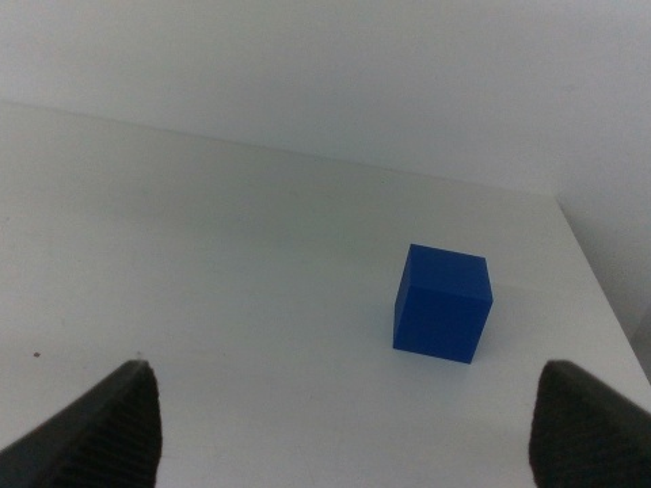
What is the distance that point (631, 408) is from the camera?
0.097 meters

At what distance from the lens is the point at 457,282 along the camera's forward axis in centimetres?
36.8

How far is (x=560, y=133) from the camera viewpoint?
1.965 ft

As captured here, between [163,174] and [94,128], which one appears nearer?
[163,174]

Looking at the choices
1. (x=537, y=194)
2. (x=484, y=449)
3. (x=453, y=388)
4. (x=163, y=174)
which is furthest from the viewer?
(x=537, y=194)

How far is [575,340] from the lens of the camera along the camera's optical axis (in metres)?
0.427

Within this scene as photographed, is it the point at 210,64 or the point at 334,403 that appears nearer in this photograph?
the point at 334,403

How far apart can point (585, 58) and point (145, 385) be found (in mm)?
561

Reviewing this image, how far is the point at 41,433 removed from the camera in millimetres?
87

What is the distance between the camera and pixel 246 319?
0.389 m

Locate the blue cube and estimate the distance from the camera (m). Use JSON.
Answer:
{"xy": [440, 301], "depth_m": 0.361}

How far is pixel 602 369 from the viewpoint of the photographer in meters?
0.403

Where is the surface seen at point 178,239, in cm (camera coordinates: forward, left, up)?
(45.6, 11.0, 0.4)

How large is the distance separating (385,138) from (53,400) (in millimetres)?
410

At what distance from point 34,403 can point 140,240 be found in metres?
0.166

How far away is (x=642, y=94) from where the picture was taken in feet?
1.884

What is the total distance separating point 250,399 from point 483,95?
39.0 cm

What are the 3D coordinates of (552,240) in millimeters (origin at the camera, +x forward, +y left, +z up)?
(557, -203, 3)
